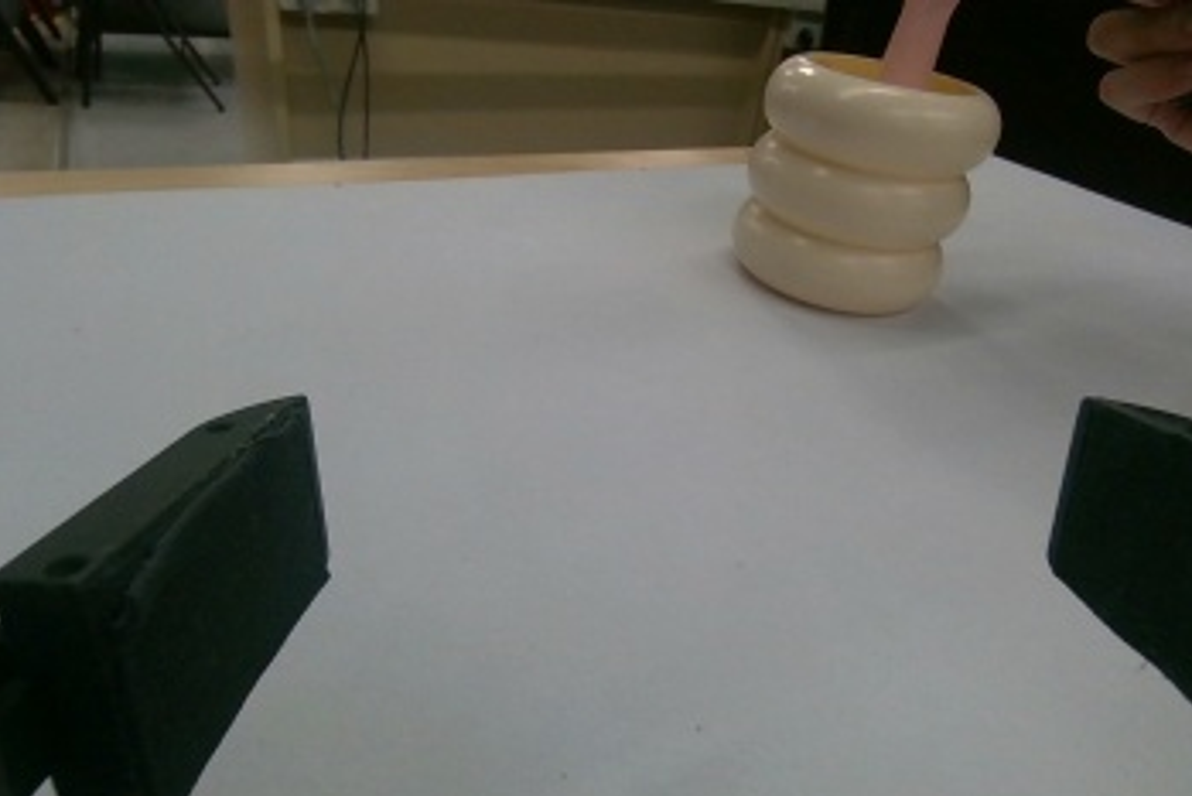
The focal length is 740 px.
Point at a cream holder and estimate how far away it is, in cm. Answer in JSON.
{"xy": [862, 162], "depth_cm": 30.8}
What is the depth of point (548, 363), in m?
0.275
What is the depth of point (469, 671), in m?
0.166
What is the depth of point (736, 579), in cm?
20.0
